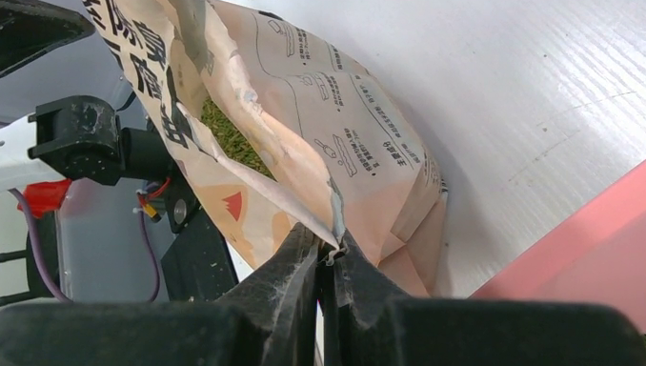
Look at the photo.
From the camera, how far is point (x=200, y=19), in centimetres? Around 16.4 cm
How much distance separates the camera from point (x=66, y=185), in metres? Around 0.933 m
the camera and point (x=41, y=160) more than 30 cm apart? Yep
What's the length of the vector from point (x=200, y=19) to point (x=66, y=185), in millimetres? Around 938 mm
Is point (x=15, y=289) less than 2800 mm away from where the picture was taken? Yep
